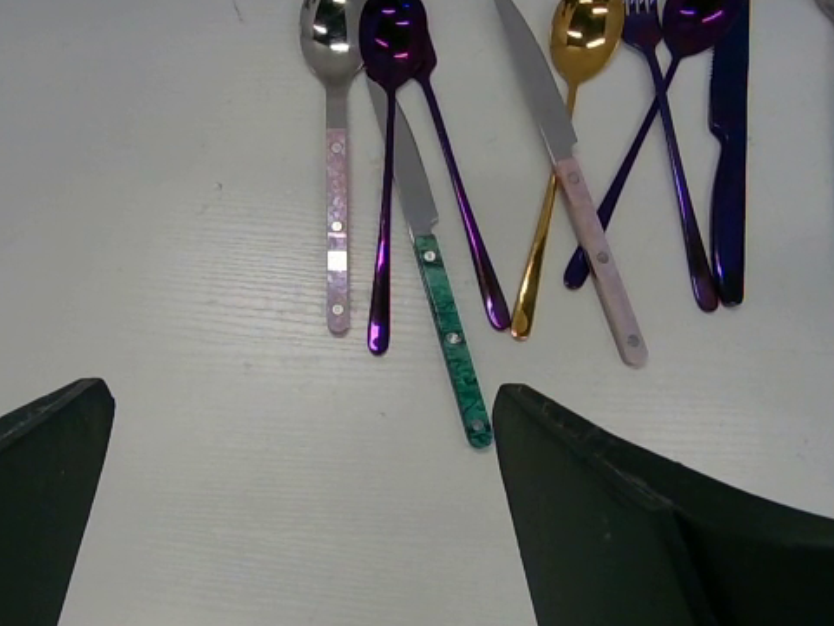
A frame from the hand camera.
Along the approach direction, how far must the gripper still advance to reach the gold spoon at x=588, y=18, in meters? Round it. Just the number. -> 0.28
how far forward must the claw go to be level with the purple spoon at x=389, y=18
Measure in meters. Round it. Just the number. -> 0.28
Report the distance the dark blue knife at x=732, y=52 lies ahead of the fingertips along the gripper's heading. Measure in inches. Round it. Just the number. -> 11
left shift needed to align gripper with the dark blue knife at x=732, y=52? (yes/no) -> no
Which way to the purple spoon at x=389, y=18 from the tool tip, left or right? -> right
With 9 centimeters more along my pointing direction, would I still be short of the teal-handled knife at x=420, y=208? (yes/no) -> yes
